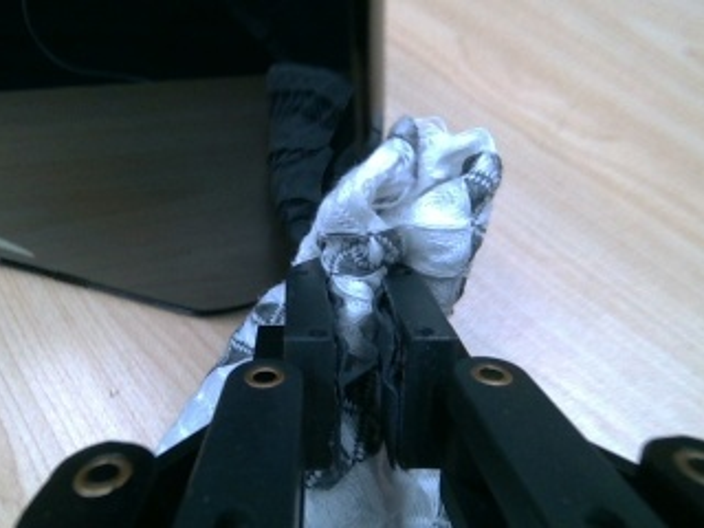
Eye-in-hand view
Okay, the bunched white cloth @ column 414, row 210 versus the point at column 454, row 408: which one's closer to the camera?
The point at column 454, row 408.
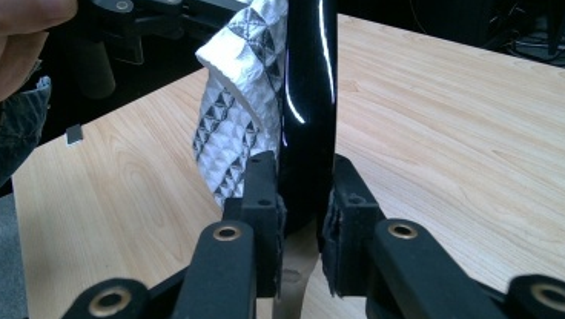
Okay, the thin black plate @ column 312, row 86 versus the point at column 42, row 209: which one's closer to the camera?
The thin black plate @ column 312, row 86.
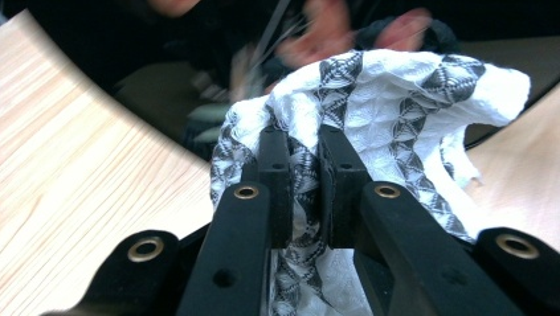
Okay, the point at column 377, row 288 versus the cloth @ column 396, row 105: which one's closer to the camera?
The point at column 377, row 288.
